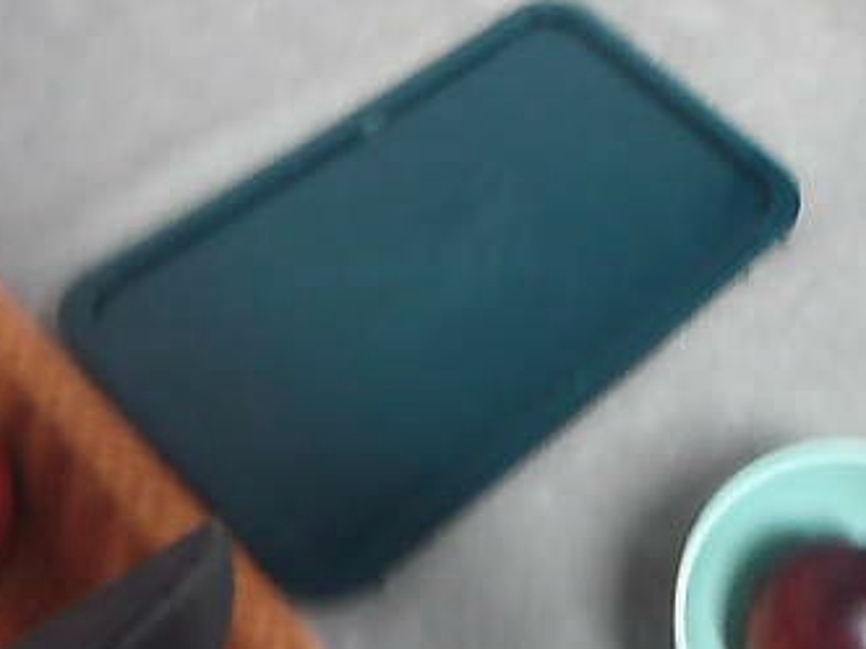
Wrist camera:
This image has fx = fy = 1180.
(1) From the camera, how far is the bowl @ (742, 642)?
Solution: 396 mm
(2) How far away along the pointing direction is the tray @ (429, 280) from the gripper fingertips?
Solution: 324 mm
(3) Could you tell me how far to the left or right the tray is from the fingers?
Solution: left 54 mm
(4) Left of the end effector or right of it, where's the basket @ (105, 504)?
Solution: left
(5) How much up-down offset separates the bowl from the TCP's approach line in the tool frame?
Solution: down 185 mm
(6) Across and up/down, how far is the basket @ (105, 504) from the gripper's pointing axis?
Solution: left 134 mm, down 115 mm
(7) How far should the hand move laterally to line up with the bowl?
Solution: right 58 mm
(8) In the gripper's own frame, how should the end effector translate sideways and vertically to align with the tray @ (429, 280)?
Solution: left 54 mm, down 95 mm
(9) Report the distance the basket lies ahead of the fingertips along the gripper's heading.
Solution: 194 mm
